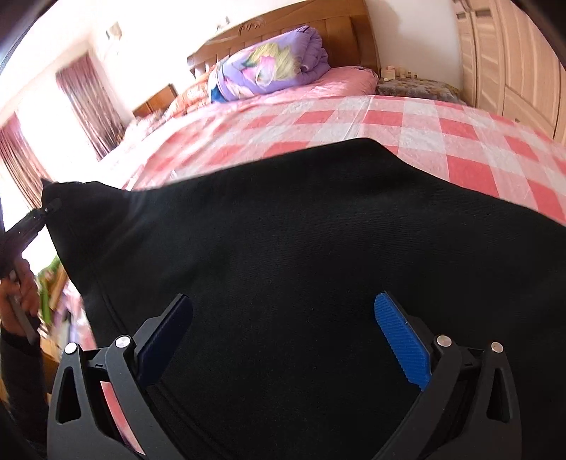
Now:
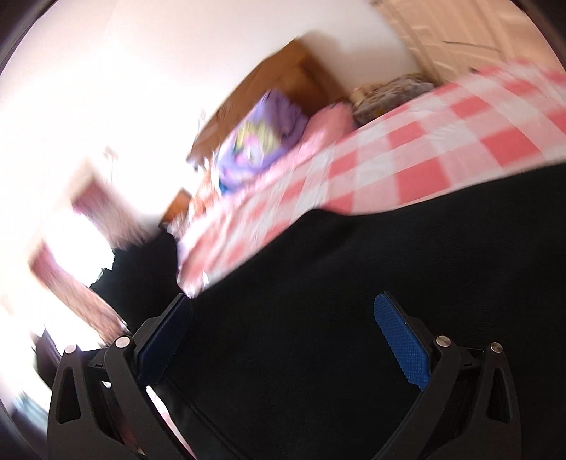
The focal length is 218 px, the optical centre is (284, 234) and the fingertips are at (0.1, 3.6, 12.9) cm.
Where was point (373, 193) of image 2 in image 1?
[421, 159]
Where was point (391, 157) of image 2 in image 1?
[441, 139]
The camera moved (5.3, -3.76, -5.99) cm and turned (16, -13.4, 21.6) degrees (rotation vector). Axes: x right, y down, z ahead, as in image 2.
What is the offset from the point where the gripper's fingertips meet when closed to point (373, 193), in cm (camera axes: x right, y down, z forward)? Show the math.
Match in image 1: (421, 159)
Lens distortion: too large to triangulate
Depth by eye ≈ 23.5 cm
Right of the camera ≈ 10.2 cm
Down from the camera ≈ -4.7 cm
From the fingertips = (right, down, depth) - fingertips = (10.2, -4.7, 23.5) - (0.1, 3.6, 12.9) = (10.1, -8.3, 10.6) cm
If I closed now, would that point be between the fingertips? no
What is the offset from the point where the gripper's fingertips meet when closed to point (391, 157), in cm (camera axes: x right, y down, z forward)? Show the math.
Match in image 1: (441, 139)
Lens distortion: too large to triangulate
Depth by eye ≈ 25.0 cm
Right of the camera ≈ 14.0 cm
Down from the camera ≈ -10.0 cm
From the fingertips = (right, down, depth) - fingertips = (14.0, -10.0, 25.0) - (0.1, 3.6, 12.9) = (13.9, -13.6, 12.1) cm
If I closed now, would that point be between the fingertips? no
